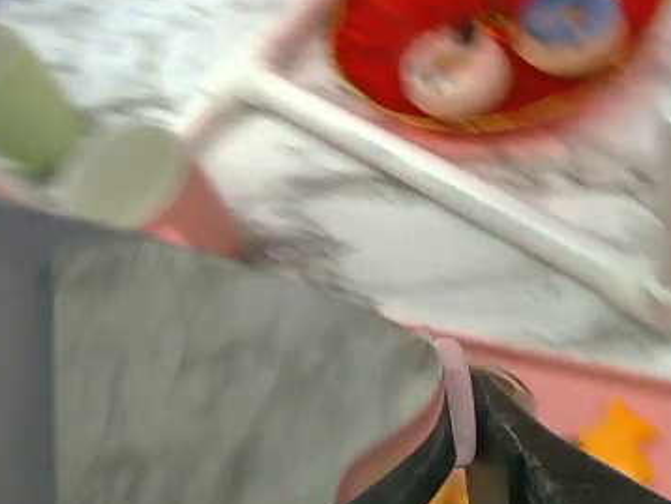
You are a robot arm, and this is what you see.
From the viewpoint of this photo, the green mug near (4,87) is twenty-two inches away.
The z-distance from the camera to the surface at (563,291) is sixteen inches.
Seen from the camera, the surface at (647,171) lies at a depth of seventeen inches.
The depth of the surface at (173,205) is seventeen inches.
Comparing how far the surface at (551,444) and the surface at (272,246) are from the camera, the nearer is the surface at (551,444).
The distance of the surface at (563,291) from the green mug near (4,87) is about seventeen inches.
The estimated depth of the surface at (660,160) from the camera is eleven inches.
